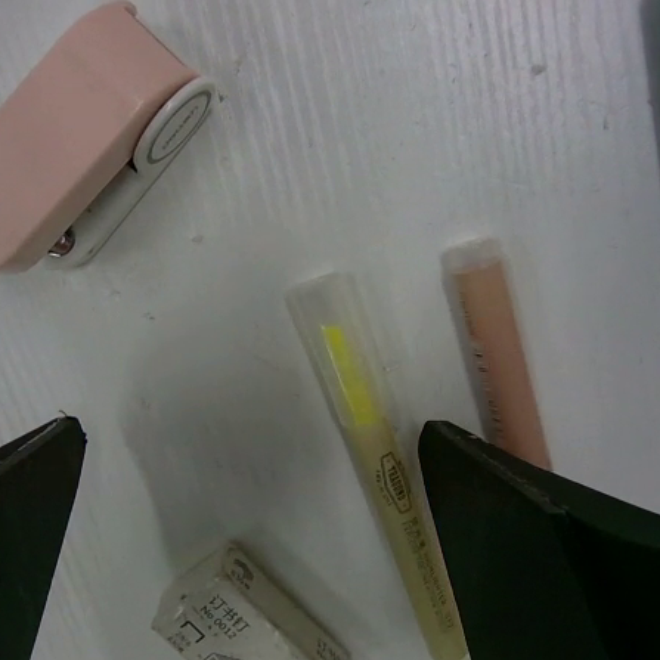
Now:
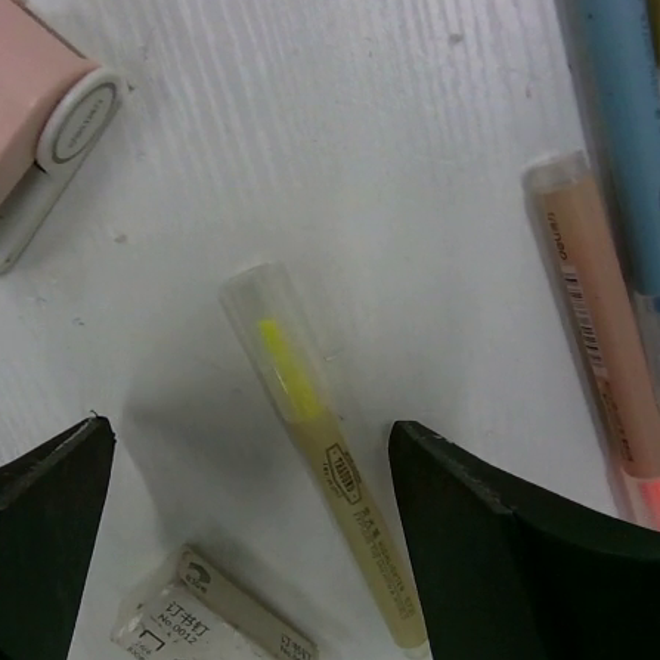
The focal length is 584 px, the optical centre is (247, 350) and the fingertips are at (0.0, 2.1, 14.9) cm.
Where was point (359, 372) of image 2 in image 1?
[419, 383]
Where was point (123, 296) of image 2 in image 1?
[194, 294]
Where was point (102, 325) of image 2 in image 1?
[171, 321]
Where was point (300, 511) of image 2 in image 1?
[346, 515]
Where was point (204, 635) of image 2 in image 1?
[244, 631]
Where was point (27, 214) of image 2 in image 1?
[112, 210]
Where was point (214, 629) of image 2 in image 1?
[255, 626]
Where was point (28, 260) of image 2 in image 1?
[108, 254]
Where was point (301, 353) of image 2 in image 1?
[363, 361]
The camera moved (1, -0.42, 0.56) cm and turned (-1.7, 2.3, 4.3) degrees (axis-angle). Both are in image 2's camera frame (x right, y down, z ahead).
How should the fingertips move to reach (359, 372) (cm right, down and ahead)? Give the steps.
Match in image 1: (419, 383)
Lens distortion: small
Without the rotation = (419, 383) rotated by (1.7, -2.3, -4.3) degrees = (395, 353)
Disparity in x = 395 − 359 = 36 px
Pixels from centre = 395 − 247 = 148 px
Depth = (focal length × move right − pixels from centre × move ahead) / disparity = (584 × 1 − 148 × 0.56) / 36 = (584 − 82.88) / 36 = 501.12 / 36 = 13.9 cm
Right of the camera = (x − centre x) × depth / focal length = (359 − 247) × 13.9 / 584 = 2.7 cm
Down from the camera = (y − centre y) × depth / focal length = (372 − 350) × 13.9 / 584 = 0.5 cm
From the fingertips = (right, down, depth) − fingertips = (2.7, 0.5, 13.9) − (0.0, 2.1, 14.9) = (2.7, -1.6, -1.0) cm
Is that point where the fingertips would close? maybe
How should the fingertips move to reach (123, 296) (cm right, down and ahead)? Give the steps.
Match in image 1: (194, 294)
Lens distortion: small
Without the rotation = (194, 294) rotated by (1.7, -2.3, -4.3) degrees = (165, 281)
Disparity in x = 165 − 123 = 42 px
Pixels from centre = 165 − 247 = -82 px
Depth = (focal length × move right − pixels from centre × move ahead) / disparity = (584 × 1 − (-82) × 0.56) / 42 = (584 − (-45.92)) / 42 = 629.92 / 42 = 15.0 cm
Right of the camera = (x − centre x) × depth / focal length = (123 − 247) × 15.0 / 584 = -3.2 cm
Down from the camera = (y − centre y) × depth / focal length = (296 − 350) × 15.0 / 584 = -1.4 cm
From the fingertips = (right, down, depth) − fingertips = (-3.2, -1.4, 15.0) − (0.0, 2.1, 14.9) = (-3.2, -3.5, 0.1) cm
Is that point where the fingertips would close? no
